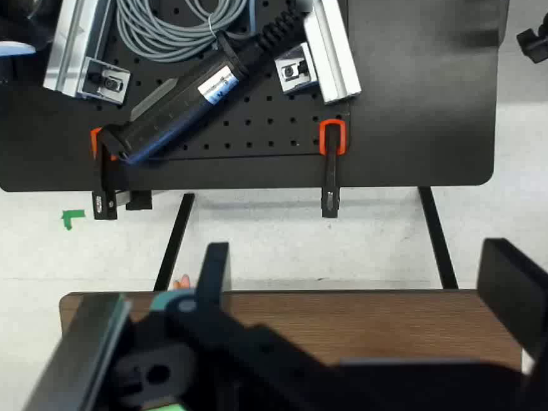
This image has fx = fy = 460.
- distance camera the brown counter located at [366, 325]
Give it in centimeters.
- 60.5 cm.
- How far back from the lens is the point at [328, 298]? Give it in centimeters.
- 60.8 cm.
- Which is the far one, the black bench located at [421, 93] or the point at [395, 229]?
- The point at [395, 229].
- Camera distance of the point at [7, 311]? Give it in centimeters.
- 157.2 cm.
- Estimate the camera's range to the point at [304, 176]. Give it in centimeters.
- 56.3 cm.
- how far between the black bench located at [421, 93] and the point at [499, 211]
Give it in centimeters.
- 91.8 cm.
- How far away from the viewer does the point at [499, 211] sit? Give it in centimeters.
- 130.2 cm.
